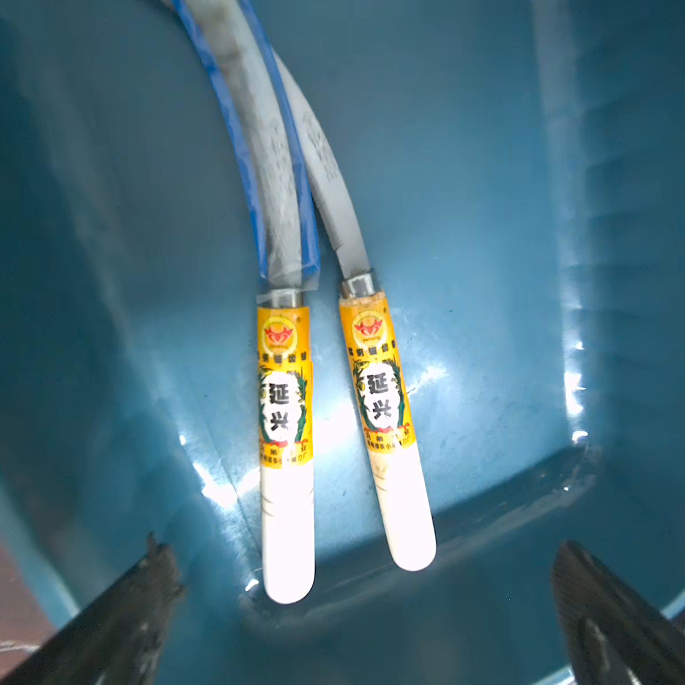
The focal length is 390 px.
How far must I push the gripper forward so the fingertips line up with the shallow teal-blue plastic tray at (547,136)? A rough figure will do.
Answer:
~14 cm
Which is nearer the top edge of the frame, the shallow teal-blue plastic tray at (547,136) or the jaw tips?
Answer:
the shallow teal-blue plastic tray at (547,136)
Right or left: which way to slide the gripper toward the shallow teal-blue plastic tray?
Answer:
right
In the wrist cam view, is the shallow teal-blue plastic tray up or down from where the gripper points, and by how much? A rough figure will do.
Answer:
up by 9 cm
